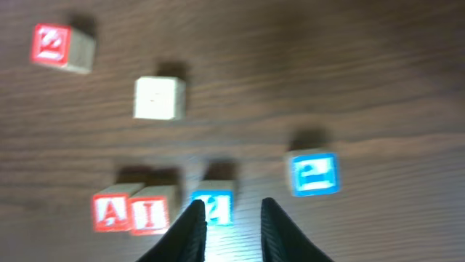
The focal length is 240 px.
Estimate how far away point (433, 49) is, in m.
0.192
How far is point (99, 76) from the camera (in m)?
0.214
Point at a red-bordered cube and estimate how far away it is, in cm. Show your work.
Location: (154, 208)
Edge pixels: (131, 212), (178, 208)
Apparent size = sqrt((178 - 131)^2 + (212 - 208)^2) = 47 px
Actual size: about 3.9 cm
Depth = focal length * actual size / apparent size = 240 * 3.9 / 47 = 19.9 cm
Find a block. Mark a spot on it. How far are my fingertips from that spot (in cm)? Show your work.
Where the fingertips would meet: pixel (229, 216), depth: about 9.5 cm
Block: pixel (63, 46), depth: about 18.3 cm
Ahead = object depth - fingertip depth = 18.3 - 9.5 = 8.8 cm
Right of the fingertips: about -13.1 cm
Down from the fingertips: about -10.0 cm
Straight-line distance = sqrt(ahead^2 + right^2 + down^2) = sqrt(8.8^2 + (-13.1)^2 + (-10.0)^2) = 18.7 cm
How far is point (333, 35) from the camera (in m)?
0.198
